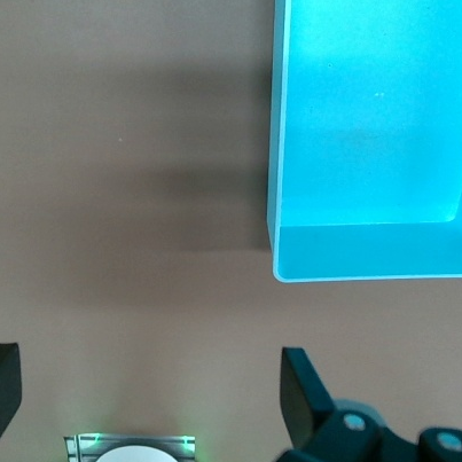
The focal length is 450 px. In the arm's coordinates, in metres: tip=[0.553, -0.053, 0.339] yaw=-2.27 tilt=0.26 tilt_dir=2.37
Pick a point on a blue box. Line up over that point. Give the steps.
Blue box: pixel (408, 123)
Going straight down, the gripper lands at: (176, 137)
Gap right in the image ≈ 0.247 m
Gap up in the image ≈ 0.016 m
Image right, in the arm's axes = (cos(yaw), sin(yaw)) = (cos(-2.27), sin(-2.27)) = (-0.644, -0.765)
Image up, in the arm's axes = (-sin(yaw), cos(yaw)) = (0.765, -0.644)
Move = gap right × image right + gap up × image up = 0.247 × (-0.644, -0.765) + 0.016 × (0.765, -0.644) = (-0.147, -0.199) m
Goal = tip + move = (0.553, -0.053) + (-0.147, -0.199) = (0.406, -0.252) m
Length of the move = √((-0.147)² + (-0.199)²) = 0.247 m
Already lined up (within 0.02 m)? 0.247 ≥ 0.02, so no
